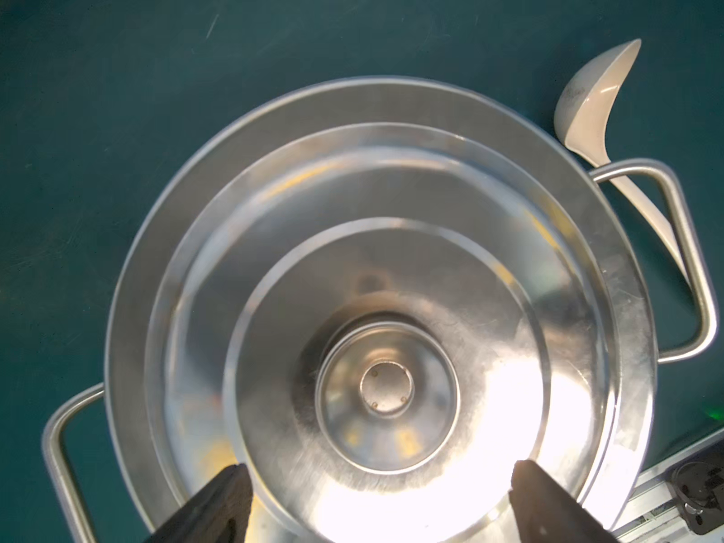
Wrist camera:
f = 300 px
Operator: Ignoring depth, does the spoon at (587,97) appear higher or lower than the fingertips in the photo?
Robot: The spoon at (587,97) is higher in the photo.
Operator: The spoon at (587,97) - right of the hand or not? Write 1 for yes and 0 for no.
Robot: 1
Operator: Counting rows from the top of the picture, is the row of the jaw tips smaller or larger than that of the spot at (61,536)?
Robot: The row number is smaller for the jaw tips.
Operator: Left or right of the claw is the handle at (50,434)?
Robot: Left, as far as I can tell.
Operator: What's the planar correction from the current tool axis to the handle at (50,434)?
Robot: You'd move 14.8 cm to the left and 3.0 cm down.
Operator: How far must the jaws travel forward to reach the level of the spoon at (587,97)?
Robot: 23.1 cm from the fingertips.
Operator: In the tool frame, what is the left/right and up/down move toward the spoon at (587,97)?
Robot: The alignment correction needed for the spoon at (587,97) in the gripper's frame is 17.2 cm to the right and 10.1 cm up.
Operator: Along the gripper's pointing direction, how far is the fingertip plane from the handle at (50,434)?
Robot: 2.9 cm more.
